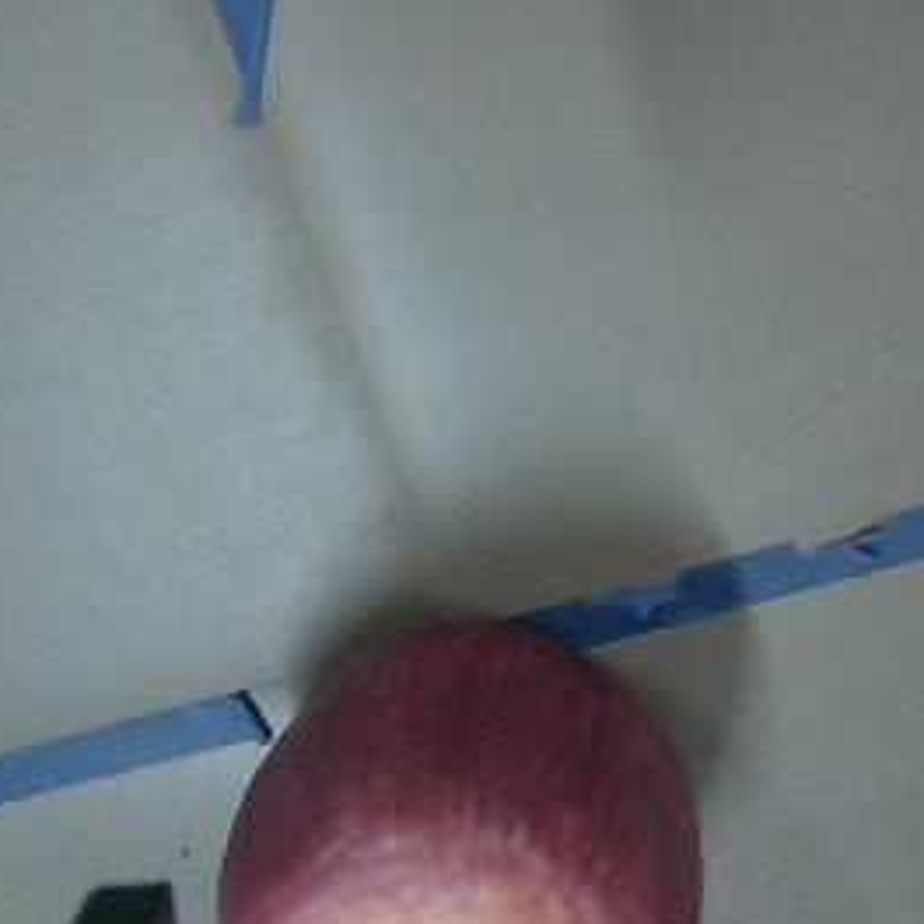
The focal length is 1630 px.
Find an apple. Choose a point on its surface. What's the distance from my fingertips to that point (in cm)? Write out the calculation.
Where the fingertips would meet: at (662, 911), depth ≈ 16.0 cm
Apple: at (460, 859), depth ≈ 22.2 cm
Forward = object depth - fingertip depth = 22.2 - 16.0 = 6.2 cm
Right of the fingertips ≈ -2.3 cm
Down from the fingertips ≈ 1.5 cm
Total distance = √(forward² + right² + down²) = √(6.2² + (-2.3)² + 1.5²) = 6.8 cm
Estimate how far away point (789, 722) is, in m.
0.283
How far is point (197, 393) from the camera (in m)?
0.266
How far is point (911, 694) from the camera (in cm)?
28.0
